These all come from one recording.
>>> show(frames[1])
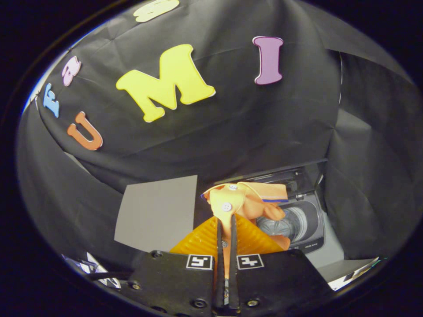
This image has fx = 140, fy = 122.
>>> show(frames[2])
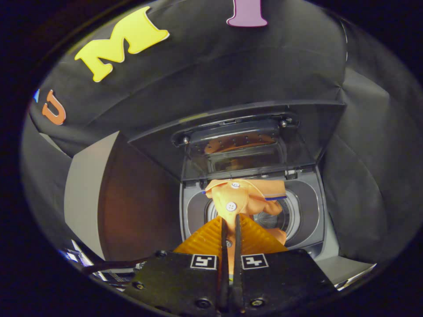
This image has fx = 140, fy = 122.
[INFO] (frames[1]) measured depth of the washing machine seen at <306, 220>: 39.7 cm
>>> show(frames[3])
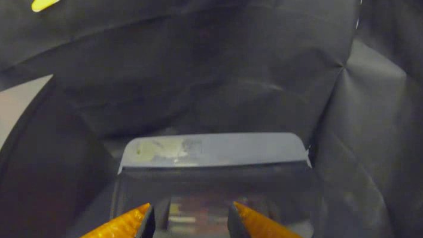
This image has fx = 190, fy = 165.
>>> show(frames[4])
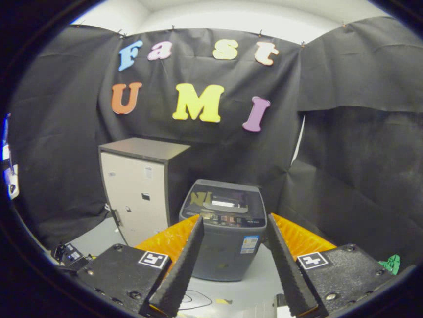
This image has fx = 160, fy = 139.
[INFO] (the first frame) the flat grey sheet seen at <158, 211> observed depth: 38.0 cm
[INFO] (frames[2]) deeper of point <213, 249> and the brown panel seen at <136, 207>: the brown panel seen at <136, 207>
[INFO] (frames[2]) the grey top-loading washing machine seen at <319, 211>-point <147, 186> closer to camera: the grey top-loading washing machine seen at <319, 211>
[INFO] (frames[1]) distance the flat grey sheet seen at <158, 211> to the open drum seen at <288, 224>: 45.9 cm
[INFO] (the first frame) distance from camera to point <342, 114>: 42.9 cm
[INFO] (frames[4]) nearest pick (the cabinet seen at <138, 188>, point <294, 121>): the cabinet seen at <138, 188>
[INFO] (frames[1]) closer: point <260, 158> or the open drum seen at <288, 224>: the open drum seen at <288, 224>
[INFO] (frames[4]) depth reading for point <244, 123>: 109.1 cm
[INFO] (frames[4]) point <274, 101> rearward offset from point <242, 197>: 24.0 cm
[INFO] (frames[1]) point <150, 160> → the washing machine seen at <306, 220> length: 92.4 cm
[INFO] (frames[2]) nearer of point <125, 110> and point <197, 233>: point <197, 233>
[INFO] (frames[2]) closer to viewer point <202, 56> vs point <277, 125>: point <277, 125>
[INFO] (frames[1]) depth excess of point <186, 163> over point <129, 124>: 31.2 cm
